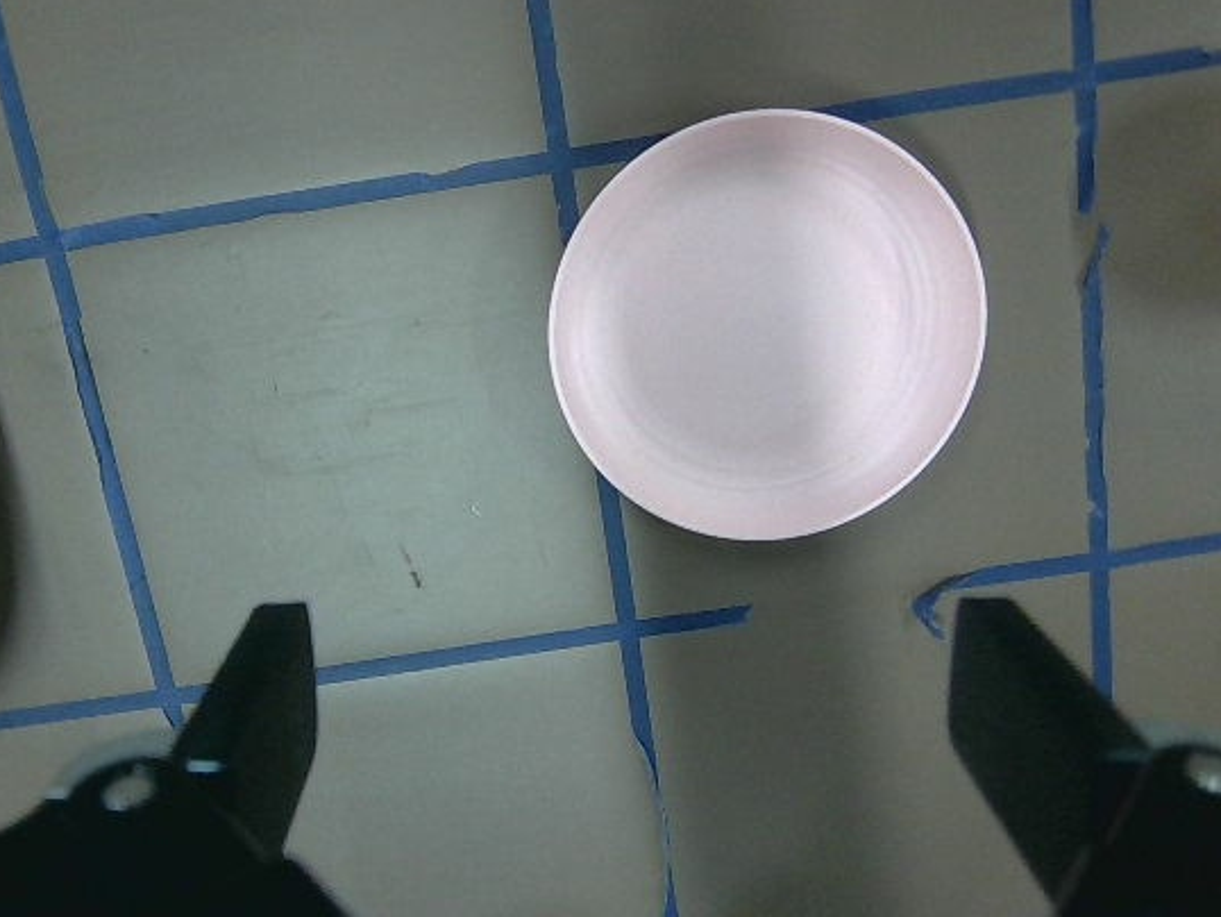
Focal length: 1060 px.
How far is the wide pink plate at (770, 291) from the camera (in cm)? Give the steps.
Actual size ≈ 19.5 cm
Opposite edges: (550, 324), (986, 324)
Size in the image = 986 - 550 = 436 px
Distance = focal length × actual size / size in the image = 1060 × 19.5 / 436 = 47.4 cm
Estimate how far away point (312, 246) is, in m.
0.489
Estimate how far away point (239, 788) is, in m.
0.111
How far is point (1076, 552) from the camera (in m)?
0.530
